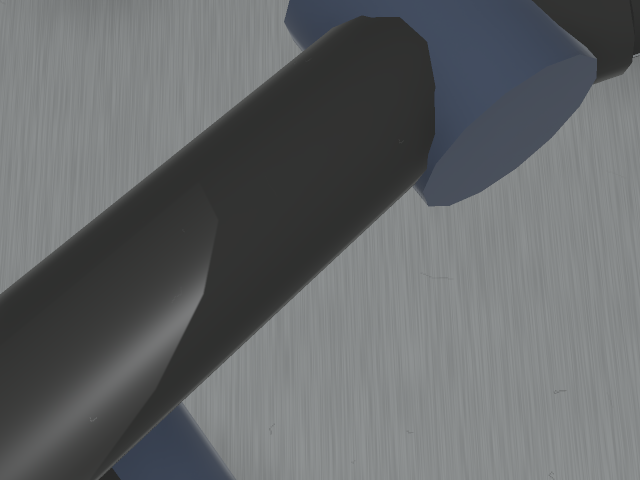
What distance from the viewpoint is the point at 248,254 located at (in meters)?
0.466

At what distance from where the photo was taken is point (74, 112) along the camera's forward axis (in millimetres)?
798

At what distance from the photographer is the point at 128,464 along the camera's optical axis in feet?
1.607

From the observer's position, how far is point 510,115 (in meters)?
0.532

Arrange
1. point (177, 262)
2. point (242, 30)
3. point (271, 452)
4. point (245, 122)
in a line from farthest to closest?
point (242, 30)
point (271, 452)
point (245, 122)
point (177, 262)

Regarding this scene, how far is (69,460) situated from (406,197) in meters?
0.384

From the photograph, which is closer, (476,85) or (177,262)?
(177,262)

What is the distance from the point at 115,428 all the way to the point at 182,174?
0.092 metres

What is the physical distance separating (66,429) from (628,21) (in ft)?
0.892

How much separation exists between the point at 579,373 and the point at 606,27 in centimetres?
25.0

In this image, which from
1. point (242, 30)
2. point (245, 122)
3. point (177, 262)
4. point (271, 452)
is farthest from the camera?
point (242, 30)

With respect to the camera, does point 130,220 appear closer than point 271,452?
Yes

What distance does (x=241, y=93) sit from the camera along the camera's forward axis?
0.804 meters

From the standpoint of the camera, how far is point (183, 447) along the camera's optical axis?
1.660ft

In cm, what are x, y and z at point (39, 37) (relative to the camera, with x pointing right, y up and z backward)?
(-16.5, 11.9, -81.7)

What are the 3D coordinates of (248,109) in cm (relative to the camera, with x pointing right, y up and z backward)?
(-2.6, 4.7, -50.0)

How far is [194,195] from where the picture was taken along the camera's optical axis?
469mm

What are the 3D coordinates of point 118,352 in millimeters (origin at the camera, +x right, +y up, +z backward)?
(-63, -35, -437)

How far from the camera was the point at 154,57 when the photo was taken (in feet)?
2.666

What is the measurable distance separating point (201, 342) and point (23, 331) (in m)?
0.059

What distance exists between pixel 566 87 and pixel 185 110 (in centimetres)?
30.6

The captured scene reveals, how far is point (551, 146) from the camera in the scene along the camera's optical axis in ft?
2.598
